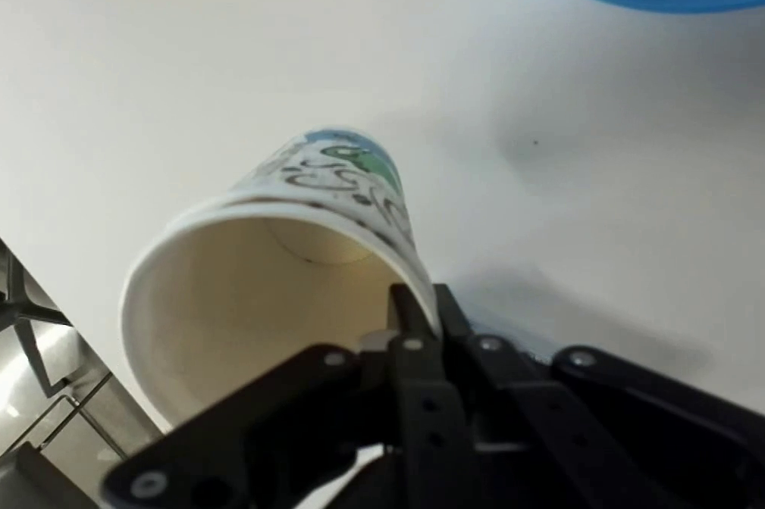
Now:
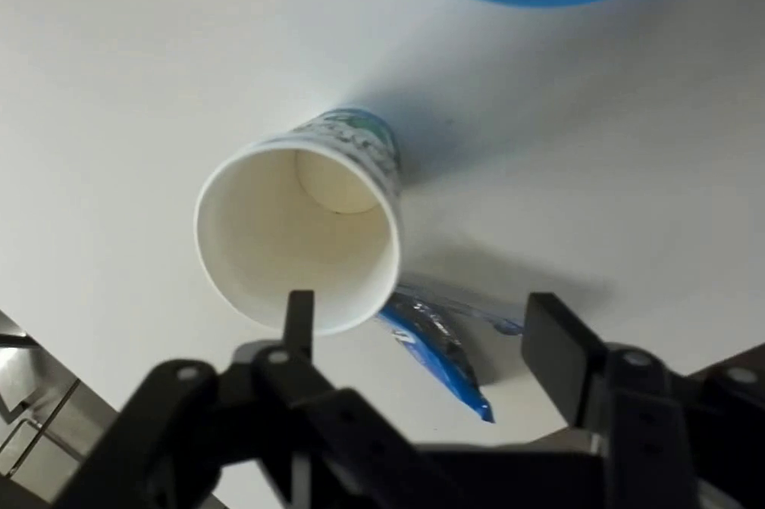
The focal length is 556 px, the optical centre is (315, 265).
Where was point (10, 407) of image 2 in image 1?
[52, 381]
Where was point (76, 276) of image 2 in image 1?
[116, 262]
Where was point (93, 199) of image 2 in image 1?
[141, 184]
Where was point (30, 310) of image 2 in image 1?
[68, 290]
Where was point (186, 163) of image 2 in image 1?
[239, 156]
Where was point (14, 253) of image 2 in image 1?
[59, 230]
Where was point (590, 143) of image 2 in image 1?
[698, 182]
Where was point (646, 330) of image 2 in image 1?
hidden
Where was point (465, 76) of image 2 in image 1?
[558, 91]
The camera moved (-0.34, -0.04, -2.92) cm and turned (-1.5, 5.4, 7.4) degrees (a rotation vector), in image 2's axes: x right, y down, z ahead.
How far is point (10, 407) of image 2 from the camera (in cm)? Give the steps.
In image 1: (52, 381)
Lens distortion: small
Corrected for the turn = (52, 381) rotated by (1.5, -5.4, -7.4) degrees = (4, 409)
Parallax in x = 4 - 10 = -6 px, too small to triangulate
Depth by eye ≈ 178.8 cm
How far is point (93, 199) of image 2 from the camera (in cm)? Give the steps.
In image 1: (141, 184)
Lens distortion: small
Corrected for the turn = (141, 184) rotated by (1.5, -5.4, -7.4) degrees = (70, 193)
Parallax in x = 70 - 93 = -23 px
Pixels from centre = 70 - 315 = -245 px
Depth = (focal length × move right - pixels from centre × move ahead) / parallax = (556 × (-0.34) - (-245) × (-2.92)) / (-23) = (-189.04 - 715.4) / (-23) = -904.44 / (-23) = 39.3 cm
